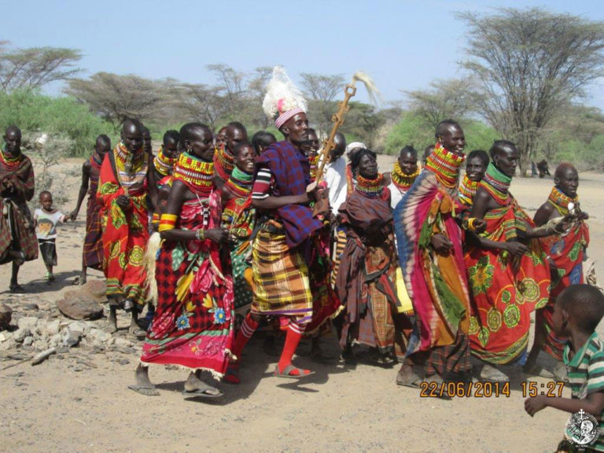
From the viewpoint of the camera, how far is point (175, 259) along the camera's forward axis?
488 centimetres

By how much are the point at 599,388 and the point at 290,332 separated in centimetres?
260

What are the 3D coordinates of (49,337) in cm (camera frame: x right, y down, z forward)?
(-226, 100, 619)

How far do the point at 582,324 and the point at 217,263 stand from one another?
2.60 m

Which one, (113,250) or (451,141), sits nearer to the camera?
(451,141)

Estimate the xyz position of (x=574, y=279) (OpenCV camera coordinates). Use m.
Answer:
(2.33, 0.45, 5.93)

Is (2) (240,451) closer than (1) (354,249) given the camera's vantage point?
Yes

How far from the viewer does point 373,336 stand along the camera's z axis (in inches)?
231

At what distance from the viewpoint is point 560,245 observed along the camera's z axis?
5.87 m

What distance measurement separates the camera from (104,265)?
6.71 meters

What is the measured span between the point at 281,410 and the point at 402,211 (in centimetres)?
176

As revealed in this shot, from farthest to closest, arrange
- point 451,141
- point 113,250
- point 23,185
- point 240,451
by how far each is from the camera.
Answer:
1. point 23,185
2. point 113,250
3. point 451,141
4. point 240,451

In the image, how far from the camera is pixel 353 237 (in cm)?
597

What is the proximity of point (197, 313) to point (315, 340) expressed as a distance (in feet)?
5.17

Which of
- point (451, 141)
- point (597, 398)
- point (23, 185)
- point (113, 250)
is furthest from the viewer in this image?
point (23, 185)

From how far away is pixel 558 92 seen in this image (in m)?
33.7

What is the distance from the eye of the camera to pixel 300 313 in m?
5.18

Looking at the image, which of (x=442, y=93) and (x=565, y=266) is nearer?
(x=565, y=266)

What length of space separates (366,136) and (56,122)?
27.7 meters

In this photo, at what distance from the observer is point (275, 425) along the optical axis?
15.1 feet

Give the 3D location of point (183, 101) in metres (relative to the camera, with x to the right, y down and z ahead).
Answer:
(-7.71, -8.17, 45.06)

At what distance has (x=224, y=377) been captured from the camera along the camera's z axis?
17.6 feet

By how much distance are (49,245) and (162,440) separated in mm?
5523
